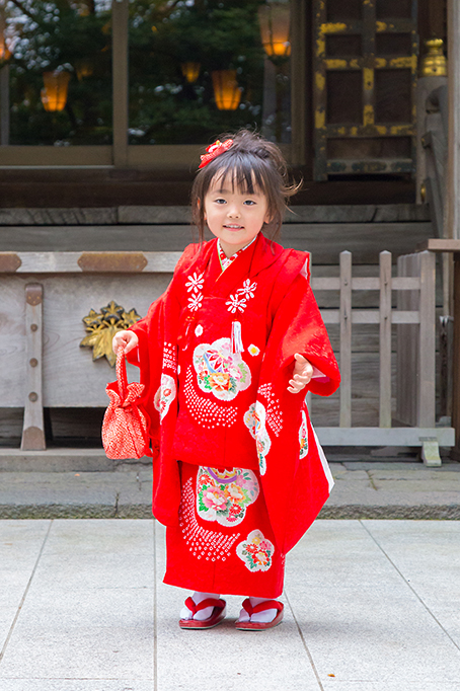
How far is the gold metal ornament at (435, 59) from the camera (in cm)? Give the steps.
Opposite edges: (433, 38), (433, 76)
True size ≈ 31.3 cm
Size in pixels = 76 − 38 = 38 px
Focal length ≈ 830 px
Depth = focal length × true size / size in pixels = 830 × 31.3 / 38 = 683.7 cm
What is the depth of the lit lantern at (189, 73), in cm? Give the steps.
Opposite edges: (190, 62), (190, 83)
True size ≈ 20.7 cm
Size in pixels = 83 − 62 = 21 px
Depth = focal length × true size / size in pixels = 830 × 20.7 / 21 = 818.1 cm
